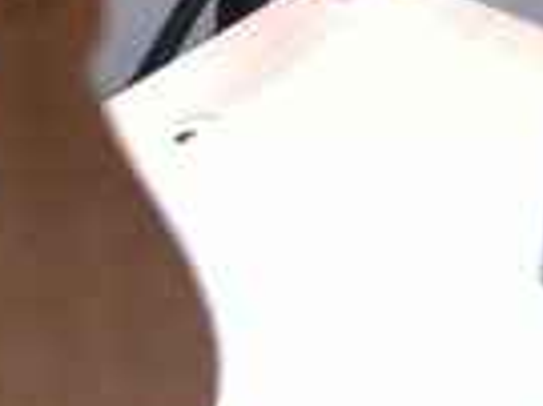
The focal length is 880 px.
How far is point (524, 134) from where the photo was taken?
69.3cm

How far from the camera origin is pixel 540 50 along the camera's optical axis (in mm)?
805

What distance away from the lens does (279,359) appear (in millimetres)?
509

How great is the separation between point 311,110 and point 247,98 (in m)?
0.050

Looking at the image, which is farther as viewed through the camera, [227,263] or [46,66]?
[227,263]

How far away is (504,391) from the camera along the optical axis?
51.5cm

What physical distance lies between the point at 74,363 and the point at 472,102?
1.896 feet

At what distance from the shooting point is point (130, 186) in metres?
0.157

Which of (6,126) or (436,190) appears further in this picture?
(436,190)

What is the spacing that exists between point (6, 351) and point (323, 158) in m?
0.479

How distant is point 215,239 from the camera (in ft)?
1.864

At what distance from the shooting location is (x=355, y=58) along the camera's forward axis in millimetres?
745

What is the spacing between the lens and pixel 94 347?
0.601 feet

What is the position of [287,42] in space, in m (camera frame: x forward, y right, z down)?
(0.765, 0.013, -0.142)

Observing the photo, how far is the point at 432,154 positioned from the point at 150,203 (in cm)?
51.8

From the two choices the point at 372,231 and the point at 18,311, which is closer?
the point at 18,311

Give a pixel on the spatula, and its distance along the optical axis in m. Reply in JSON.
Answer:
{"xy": [38, 122], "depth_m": 0.140}

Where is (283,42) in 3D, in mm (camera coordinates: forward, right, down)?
(764, 10, -141)
